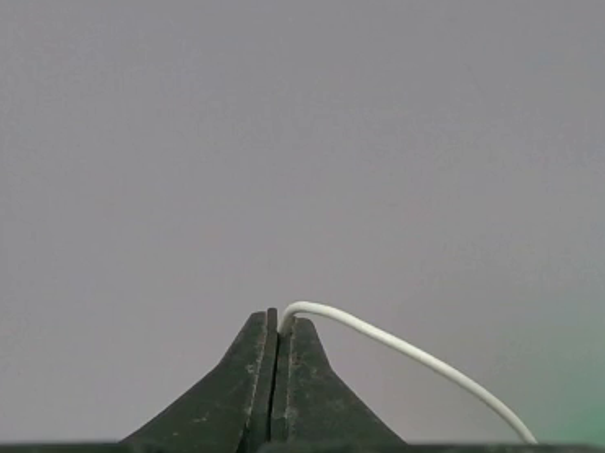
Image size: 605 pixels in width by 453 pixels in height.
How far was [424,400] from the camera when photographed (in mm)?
545

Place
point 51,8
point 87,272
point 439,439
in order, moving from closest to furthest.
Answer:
1. point 51,8
2. point 87,272
3. point 439,439

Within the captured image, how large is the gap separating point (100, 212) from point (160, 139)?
0.06 meters

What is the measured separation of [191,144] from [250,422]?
321mm

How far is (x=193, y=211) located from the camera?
0.41 metres

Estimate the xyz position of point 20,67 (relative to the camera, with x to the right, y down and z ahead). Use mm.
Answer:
(-152, -85, 347)

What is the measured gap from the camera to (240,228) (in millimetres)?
424

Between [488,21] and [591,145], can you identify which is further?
[591,145]

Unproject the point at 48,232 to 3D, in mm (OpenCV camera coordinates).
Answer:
(-158, 4, 397)

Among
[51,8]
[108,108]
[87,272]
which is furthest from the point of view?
[87,272]

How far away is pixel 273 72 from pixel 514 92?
0.16m

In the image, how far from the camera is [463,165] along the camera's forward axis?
435mm

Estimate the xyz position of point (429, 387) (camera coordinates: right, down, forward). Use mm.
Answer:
(109, 137, 538)

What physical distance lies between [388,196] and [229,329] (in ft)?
0.49

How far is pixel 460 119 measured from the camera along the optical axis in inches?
16.46

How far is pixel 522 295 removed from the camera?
1.663 feet

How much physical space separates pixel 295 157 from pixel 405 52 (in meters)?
0.09

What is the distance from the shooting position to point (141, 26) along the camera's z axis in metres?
0.35

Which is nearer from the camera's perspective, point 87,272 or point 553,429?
point 87,272

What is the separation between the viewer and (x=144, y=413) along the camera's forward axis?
19.17 inches

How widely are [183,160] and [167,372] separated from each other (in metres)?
0.17

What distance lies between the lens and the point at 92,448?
0.109 ft

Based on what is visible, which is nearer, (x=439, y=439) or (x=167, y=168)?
(x=167, y=168)
